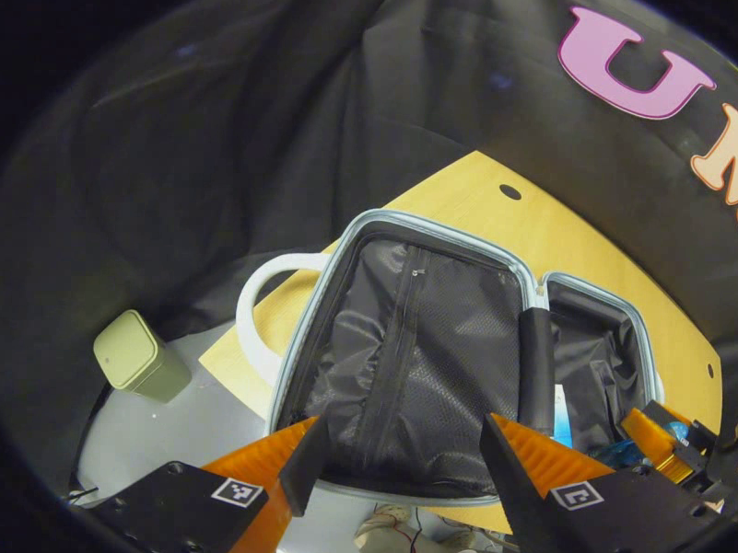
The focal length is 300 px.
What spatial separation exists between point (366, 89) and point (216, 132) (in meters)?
0.39

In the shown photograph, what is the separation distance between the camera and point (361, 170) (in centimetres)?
87.9

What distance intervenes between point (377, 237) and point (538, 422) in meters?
0.28

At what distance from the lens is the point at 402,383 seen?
23.1 cm

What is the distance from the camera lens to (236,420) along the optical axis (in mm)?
762

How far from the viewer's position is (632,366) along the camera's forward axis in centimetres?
28.3

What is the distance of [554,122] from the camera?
0.47m

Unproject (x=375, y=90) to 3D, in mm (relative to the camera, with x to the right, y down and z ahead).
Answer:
(-6, -552, 626)

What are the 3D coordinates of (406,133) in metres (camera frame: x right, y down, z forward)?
(0.087, -0.445, 0.715)

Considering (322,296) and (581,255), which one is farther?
(581,255)

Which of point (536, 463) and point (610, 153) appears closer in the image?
point (536, 463)

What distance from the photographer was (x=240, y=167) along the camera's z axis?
60.4 cm

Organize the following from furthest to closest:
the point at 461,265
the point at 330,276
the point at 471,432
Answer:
the point at 461,265 > the point at 330,276 > the point at 471,432

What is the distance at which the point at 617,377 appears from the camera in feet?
0.97

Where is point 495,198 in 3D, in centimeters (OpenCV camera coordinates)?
(25.2, -18.9, 54.8)

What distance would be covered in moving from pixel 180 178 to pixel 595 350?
31.70 inches

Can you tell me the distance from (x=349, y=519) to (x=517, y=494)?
3.488ft

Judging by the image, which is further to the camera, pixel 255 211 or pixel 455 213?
pixel 255 211

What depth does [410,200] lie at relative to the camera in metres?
0.48

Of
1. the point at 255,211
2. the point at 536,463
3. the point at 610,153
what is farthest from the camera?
the point at 255,211

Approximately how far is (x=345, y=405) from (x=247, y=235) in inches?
27.98

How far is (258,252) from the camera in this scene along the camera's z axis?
879mm

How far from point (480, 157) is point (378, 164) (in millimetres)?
309
